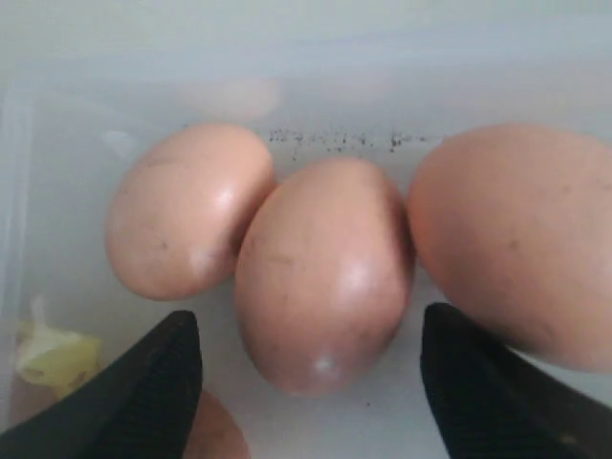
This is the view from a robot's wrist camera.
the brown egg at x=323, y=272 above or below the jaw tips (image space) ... above
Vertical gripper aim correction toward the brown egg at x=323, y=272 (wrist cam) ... up
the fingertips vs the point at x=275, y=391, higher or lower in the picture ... higher
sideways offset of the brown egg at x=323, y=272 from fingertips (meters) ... 0.002 right
